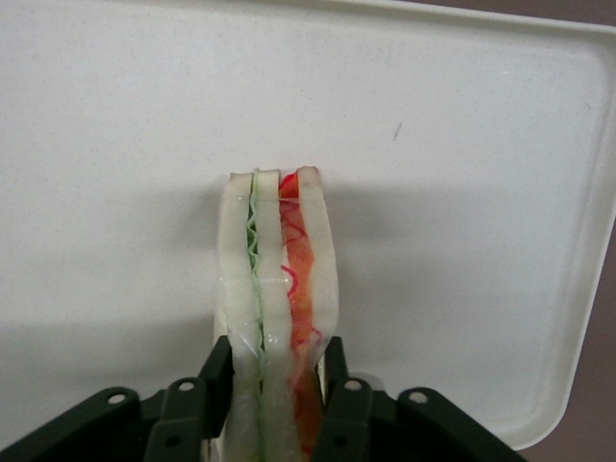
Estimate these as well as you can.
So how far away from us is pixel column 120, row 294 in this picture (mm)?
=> 194 millimeters
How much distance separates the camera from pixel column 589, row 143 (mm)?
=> 219 millimeters
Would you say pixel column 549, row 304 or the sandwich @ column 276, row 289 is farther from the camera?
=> pixel column 549, row 304
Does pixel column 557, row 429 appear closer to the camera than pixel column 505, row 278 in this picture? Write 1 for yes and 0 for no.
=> 0
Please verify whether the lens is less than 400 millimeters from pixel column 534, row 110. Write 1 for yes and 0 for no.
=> 1
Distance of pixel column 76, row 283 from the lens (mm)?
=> 189 millimeters
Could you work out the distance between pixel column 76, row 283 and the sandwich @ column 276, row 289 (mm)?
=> 115 millimeters
